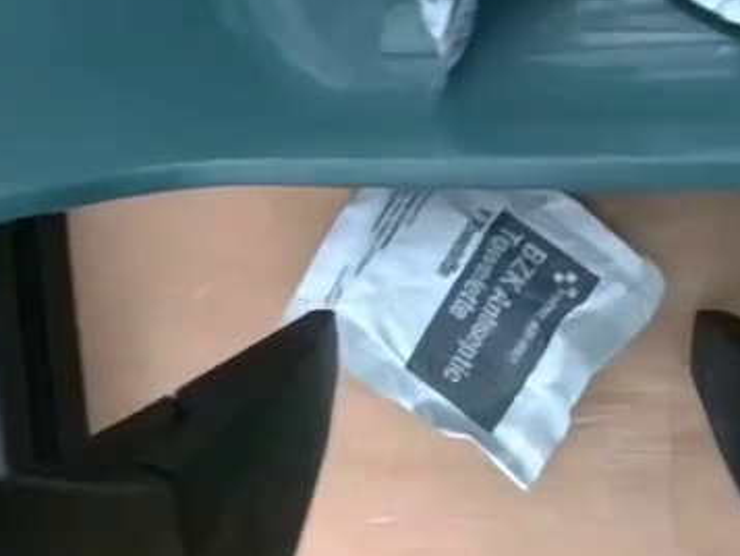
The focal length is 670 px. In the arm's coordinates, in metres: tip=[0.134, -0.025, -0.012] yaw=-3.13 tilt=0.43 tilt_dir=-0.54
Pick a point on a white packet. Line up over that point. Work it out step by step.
White packet: at (486, 291)
Where the gripper would land: (515, 331)
Gap right in the image ≈ -0.005 m
Gap up in the image ≈ 0.007 m
Image right, in the arm's axes = (cos(yaw), sin(yaw)) = (cos(-3.13), sin(-3.13)) = (-1.000, -0.012)
Image up, in the arm's axes = (-sin(yaw), cos(yaw)) = (0.012, -1.000)
Move = gap right * image right + gap up * image up = -0.005 * (-1.000, -0.012) + 0.007 * (0.012, -1.000) = (0.005, -0.007) m
Target = tip + move = (0.134, -0.025) + (0.005, -0.007) = (0.139, -0.032) m
Length of the move = sqrt(0.005^2 + (-0.007)^2) = 0.009 m
Already lined up (within 0.02 m)? 0.009 < 0.02, so yes
